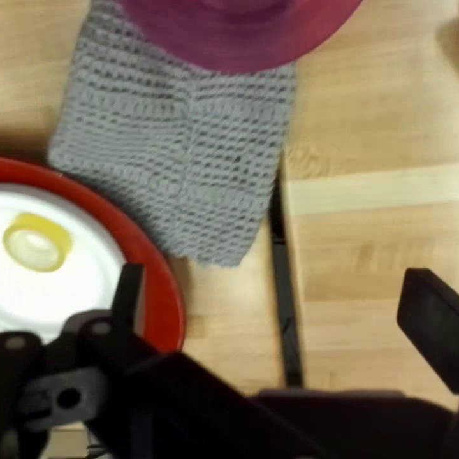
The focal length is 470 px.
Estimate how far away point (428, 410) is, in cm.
9.1
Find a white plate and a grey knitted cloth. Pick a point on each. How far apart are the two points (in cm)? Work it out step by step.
White plate: at (7, 297), depth ≈ 36.3 cm
Grey knitted cloth: at (169, 138), depth ≈ 27.7 cm
Offset across the image ≈ 16.8 cm
Depth offset = 36.3 - 27.7 = 8.6 cm
Straight-line distance = sqrt(offset across the image^2 + depth offset^2) = sqrt(16.8^2 + 8.6^2) = 18.9 cm
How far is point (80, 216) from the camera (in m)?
0.301
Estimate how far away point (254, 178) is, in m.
0.295
